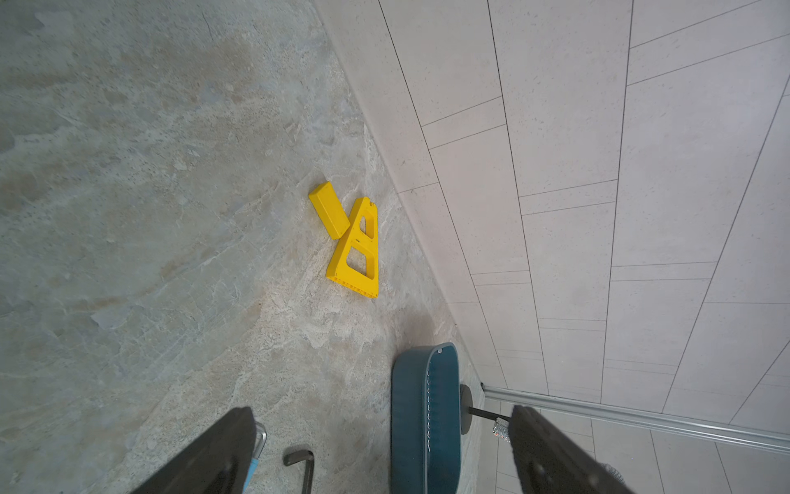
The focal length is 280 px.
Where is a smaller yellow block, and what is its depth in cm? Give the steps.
Position in the image: (325, 199)
Opposite edges: (317, 186), (343, 234)
Apparent size = √((343 - 317)² + (234 - 186)²) = 55 px
Physical size ≈ 6.1 cm
Distance from the camera = focal length × physical size / apparent size = 280 × 6.1 / 55 = 31.1 cm
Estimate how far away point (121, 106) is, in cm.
18.4
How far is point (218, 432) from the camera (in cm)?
7.8
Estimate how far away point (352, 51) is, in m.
0.399
